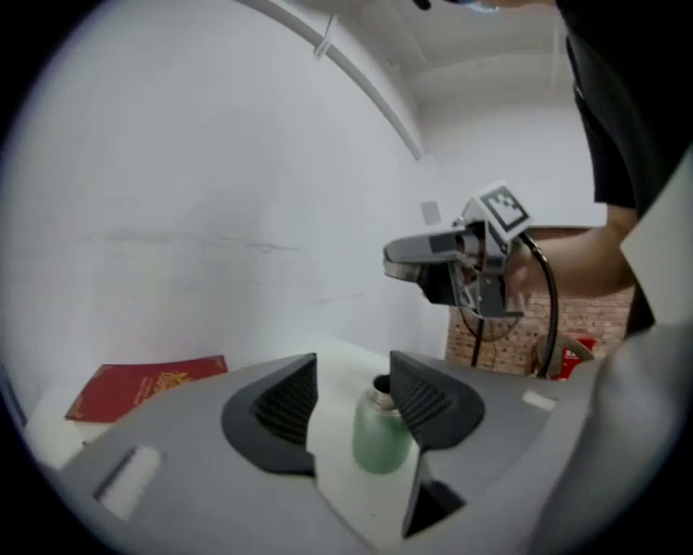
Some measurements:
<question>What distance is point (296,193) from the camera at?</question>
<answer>Around 43.2 cm.</answer>
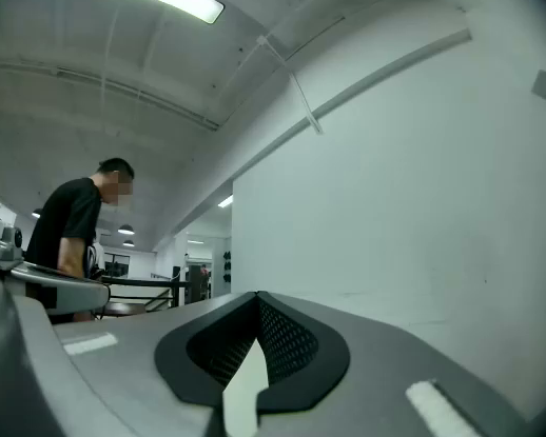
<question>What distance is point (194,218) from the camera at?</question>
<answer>Around 276.0 cm.</answer>
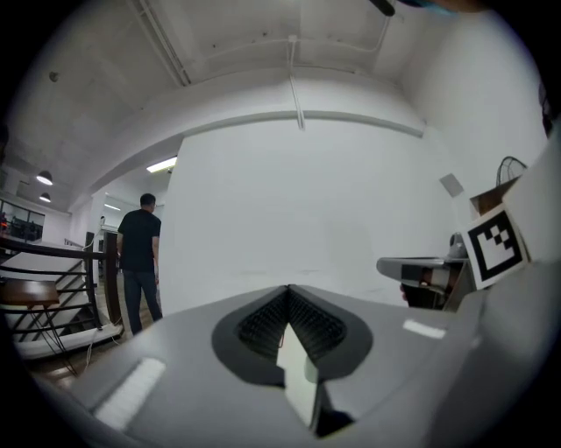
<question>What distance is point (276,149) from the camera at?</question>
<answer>Around 79.3 cm.</answer>
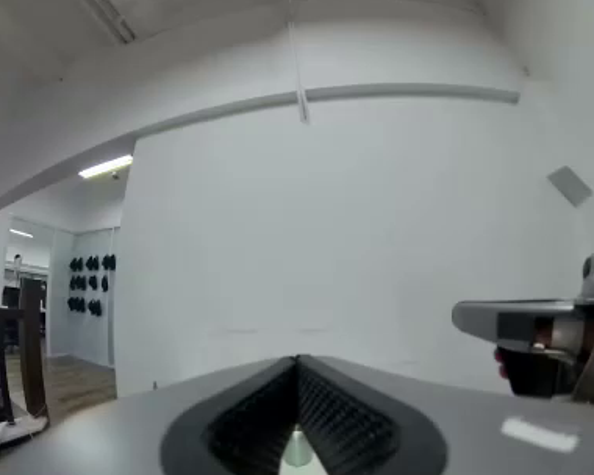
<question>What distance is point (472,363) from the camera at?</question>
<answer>Around 72.0 cm.</answer>
